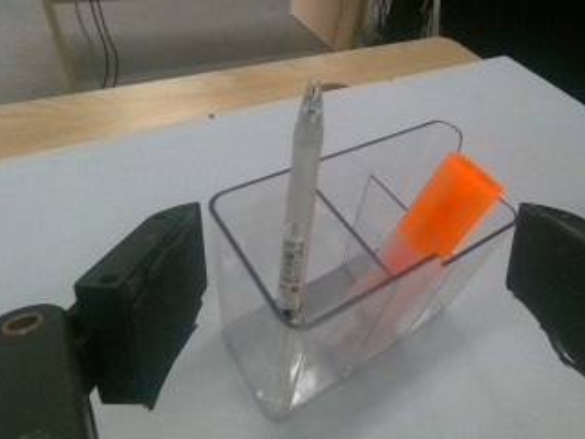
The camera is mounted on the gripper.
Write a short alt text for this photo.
A gripper's black fingers frame a clear plastic holder with a pen and an orange marker on a pale tabletop.

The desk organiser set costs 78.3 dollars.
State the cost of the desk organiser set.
78.3 dollars

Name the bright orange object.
It looks like a thick orange marker or highlighter.

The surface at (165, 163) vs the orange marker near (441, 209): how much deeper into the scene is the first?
6.0 inches

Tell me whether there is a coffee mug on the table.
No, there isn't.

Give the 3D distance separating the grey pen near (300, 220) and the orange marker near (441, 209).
2.2 inches

